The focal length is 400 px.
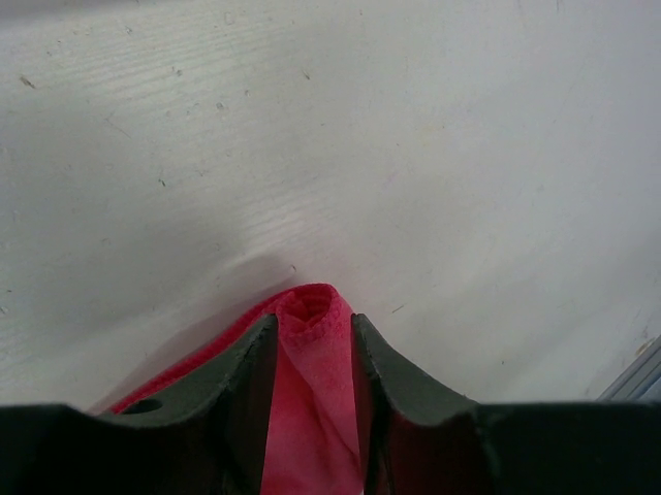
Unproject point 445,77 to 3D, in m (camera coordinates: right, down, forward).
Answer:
(0.062, -0.099, 0.230)

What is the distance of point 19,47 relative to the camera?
0.437 ft

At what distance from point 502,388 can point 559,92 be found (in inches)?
9.57

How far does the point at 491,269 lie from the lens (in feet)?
0.975

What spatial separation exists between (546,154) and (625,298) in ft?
0.809

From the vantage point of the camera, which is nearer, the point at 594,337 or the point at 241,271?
the point at 241,271

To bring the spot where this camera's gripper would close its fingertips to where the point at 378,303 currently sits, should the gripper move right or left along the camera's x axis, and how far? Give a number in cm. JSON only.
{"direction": "right", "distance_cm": 3.3}

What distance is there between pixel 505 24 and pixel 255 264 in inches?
8.21

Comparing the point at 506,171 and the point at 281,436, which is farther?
the point at 506,171

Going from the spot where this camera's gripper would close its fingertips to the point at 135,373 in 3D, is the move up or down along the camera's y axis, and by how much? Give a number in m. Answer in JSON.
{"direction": "down", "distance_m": 0.031}

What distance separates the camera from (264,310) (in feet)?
0.655

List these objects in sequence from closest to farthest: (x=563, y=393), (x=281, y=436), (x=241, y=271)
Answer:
(x=241, y=271)
(x=281, y=436)
(x=563, y=393)

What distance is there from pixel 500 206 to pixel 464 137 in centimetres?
6.4

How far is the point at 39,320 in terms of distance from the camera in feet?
0.510

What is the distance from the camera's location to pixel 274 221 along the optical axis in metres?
0.197

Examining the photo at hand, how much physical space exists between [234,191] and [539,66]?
0.737 ft

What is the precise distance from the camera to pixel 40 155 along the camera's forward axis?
0.143 metres

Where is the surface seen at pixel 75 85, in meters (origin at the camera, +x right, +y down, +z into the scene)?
(-0.094, -0.060, 0.143)

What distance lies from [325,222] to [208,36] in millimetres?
99

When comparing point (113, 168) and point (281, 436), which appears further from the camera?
point (281, 436)

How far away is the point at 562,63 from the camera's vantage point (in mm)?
280

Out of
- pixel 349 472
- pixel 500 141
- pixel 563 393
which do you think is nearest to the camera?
pixel 349 472

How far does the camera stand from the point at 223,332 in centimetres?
19.7

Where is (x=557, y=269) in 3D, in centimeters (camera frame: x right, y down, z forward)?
(19.1, 1.6, 34.7)

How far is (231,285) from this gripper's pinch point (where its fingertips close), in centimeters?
6.3

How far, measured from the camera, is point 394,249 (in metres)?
0.242

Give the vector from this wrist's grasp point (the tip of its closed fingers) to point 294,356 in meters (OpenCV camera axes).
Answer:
(-0.013, 0.027, 0.049)
